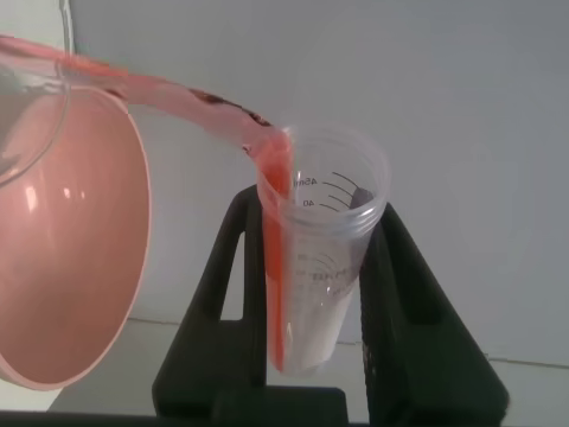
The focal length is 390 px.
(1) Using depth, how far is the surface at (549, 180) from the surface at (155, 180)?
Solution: 32.0 centimeters
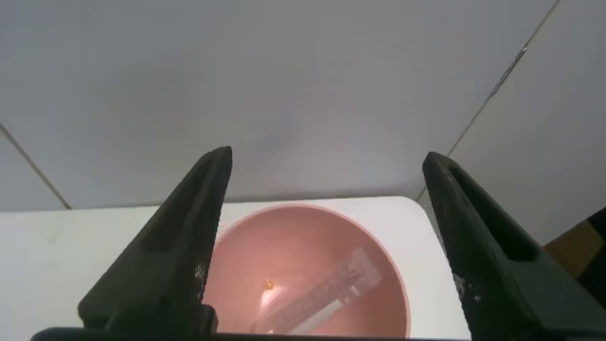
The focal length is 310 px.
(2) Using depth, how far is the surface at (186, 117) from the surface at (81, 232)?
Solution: 16.0 centimeters
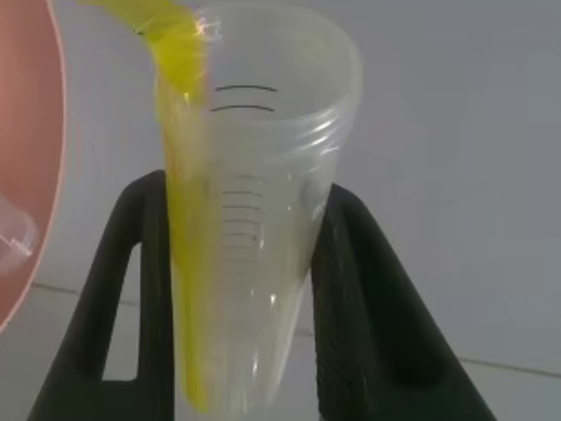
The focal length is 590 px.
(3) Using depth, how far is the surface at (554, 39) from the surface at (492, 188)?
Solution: 8.5 centimeters
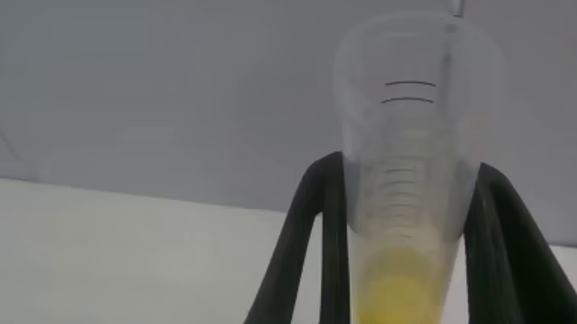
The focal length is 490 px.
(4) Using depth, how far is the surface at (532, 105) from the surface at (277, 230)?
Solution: 24.3 centimeters
